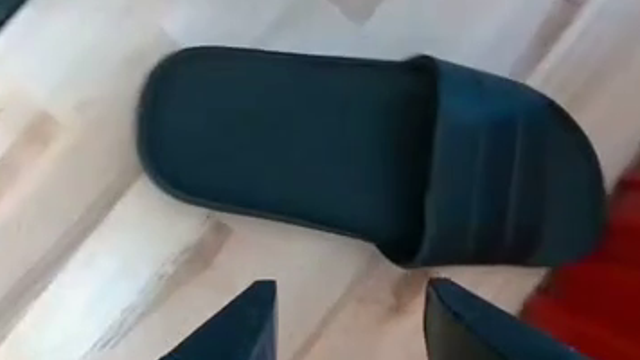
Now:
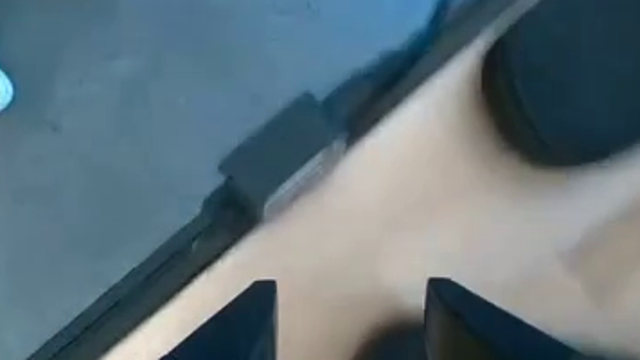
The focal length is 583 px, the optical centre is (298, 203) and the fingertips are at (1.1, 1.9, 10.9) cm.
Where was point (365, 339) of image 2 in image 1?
[154, 83]
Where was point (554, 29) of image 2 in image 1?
out of view
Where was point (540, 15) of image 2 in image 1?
out of view
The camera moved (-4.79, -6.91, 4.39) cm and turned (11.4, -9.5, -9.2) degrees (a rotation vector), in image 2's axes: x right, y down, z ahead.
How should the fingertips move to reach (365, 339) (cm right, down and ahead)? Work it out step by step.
Match in image 1: (154, 83)
Lens distortion: small
Corrected for the turn = (154, 83) rotated by (-11.4, 9.5, 9.2) degrees = (266, 189)
Disparity in y = 189 - 339 = -150 px
Pixels from centre = 189 - 203 = -14 px
Depth = (focal length * move down - pixels from centre * move ahead) / disparity = (583 * (-6.91) - (-14) * 4.39) / (-150) = (-4028.53 - (-61.46)) / (-150) = -3967.07 / (-150) = 26.4 cm
Right of the camera = (x - centre x) * depth / focal length = (365 - 298) * 26.4 / 583 = 3.0 cm
Down from the camera = (y - centre y) * depth / focal length = (339 - 203) * 26.4 / 583 = 6.2 cm
From the fingertips = (right, down, depth) - fingertips = (3.0, 6.2, 26.4) - (1.1, 1.9, 10.9) = (1.9, 4.3, 15.5) cm
Would closing now pinch that exact spot? no
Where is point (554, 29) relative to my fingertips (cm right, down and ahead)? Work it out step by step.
Match in image 1: out of view, so can't triangulate
Estimated depth ≈ 27.6 cm
Right of the camera = (x - centre x) * depth / focal length = (554 - 298) * 27.6 / 583 = 12.1 cm
Down from the camera = (y - centre y) * depth / focal length = (29 - 203) * 27.6 / 583 = -8.2 cm
From the fingertips = (right, down, depth) - fingertips = (12.1, -8.2, 27.6) - (1.1, 1.9, 10.9) = (11.0, -10.1, 16.7) cm
Would closing now pinch that exact spot? no
